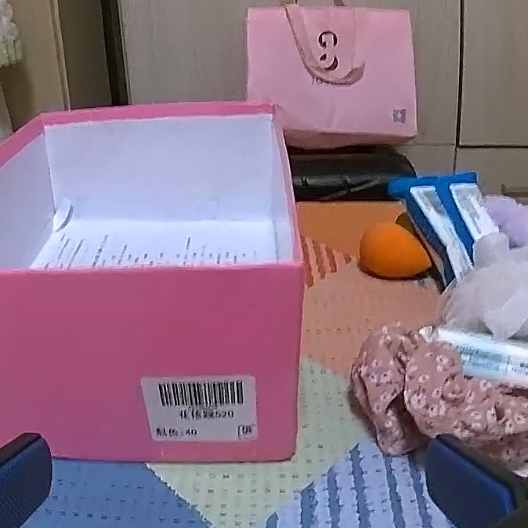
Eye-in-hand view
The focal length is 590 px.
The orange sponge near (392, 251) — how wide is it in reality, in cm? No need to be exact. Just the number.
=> 5
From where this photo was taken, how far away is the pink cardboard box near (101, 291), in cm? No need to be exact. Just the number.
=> 23
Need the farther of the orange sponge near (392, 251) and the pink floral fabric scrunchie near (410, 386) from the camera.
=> orange sponge
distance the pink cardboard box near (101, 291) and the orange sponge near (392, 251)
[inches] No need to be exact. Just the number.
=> 10
